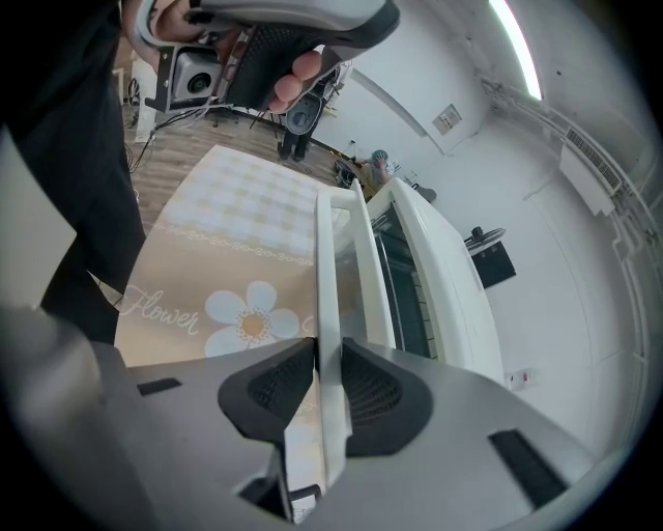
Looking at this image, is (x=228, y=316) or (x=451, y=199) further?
(x=451, y=199)

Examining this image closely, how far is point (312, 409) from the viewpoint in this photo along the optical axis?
238 mm

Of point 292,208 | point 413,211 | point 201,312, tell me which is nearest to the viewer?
point 413,211

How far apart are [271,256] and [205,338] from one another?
0.21 meters

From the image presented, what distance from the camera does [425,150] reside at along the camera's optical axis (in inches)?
101.71

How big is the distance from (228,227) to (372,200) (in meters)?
0.31

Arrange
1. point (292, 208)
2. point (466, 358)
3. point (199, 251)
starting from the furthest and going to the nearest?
point (292, 208)
point (199, 251)
point (466, 358)

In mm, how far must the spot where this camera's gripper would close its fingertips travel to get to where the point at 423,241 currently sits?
134

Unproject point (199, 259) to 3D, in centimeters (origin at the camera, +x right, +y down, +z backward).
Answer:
(-25.9, -0.7, -25.1)

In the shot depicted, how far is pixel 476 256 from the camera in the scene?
4.429 feet

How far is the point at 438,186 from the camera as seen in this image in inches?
107.27

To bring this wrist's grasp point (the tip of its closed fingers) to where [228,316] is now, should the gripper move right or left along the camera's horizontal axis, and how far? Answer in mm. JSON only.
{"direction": "left", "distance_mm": 180}

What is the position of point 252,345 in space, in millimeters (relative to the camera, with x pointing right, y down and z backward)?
(-144, 147, -243)

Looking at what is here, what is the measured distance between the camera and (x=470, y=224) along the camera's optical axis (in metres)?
2.16

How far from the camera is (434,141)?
92.97 inches

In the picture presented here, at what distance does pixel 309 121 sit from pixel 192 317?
205.1 centimetres

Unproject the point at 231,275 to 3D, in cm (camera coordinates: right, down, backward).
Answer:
(-19.9, 2.3, -27.7)

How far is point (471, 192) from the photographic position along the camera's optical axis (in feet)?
7.04

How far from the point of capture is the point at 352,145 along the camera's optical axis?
8.510 feet

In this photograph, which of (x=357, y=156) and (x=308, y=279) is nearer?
(x=308, y=279)

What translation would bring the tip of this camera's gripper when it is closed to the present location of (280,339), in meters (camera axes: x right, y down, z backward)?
(-0.094, 0.093, -0.169)

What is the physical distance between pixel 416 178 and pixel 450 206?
3.766ft

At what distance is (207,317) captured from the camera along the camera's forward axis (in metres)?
0.22

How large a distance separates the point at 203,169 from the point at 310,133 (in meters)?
1.96

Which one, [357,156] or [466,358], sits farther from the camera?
[357,156]

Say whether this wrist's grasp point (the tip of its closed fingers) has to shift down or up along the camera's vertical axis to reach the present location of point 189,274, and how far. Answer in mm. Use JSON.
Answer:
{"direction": "up", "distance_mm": 33}

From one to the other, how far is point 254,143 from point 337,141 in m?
1.56
